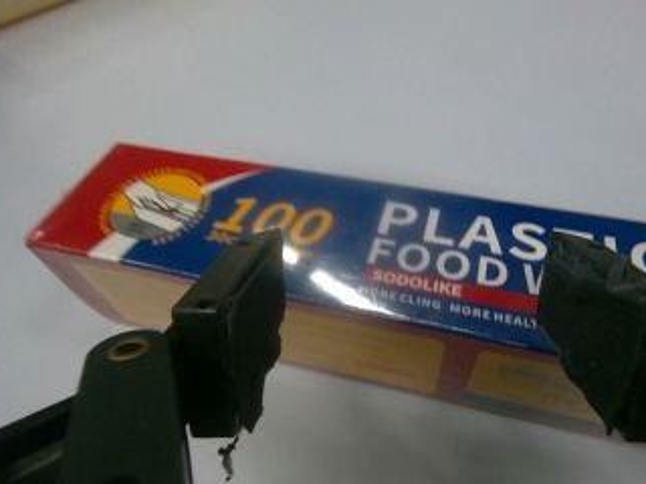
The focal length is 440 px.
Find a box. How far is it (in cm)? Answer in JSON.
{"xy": [412, 261], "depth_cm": 12.9}
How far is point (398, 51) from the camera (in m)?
0.304
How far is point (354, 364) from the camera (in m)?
0.150
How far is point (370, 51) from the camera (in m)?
0.305
